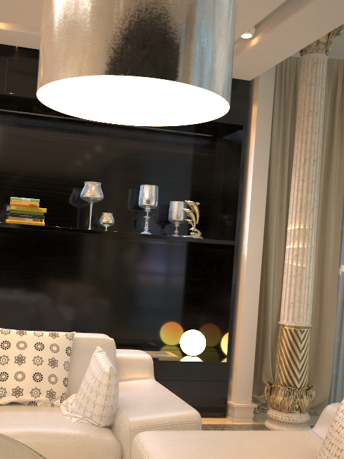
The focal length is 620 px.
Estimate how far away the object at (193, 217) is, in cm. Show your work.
Edge pixels: (191, 200), (193, 237)
True span ≈ 29.5 cm
Span in pixels = sqrt((193 - 191)^2 + (237 - 200)^2) = 37 px
Depth = focal length * true span / span in pixels = 620 * 29.5 / 37 = 494.3 cm
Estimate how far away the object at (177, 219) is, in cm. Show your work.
Edge pixels: (177, 200), (177, 236)
True span ≈ 29.7 cm
Span in pixels = 236 - 200 = 36 px
Depth = focal length * true span / span in pixels = 620 * 29.7 / 36 = 511.5 cm
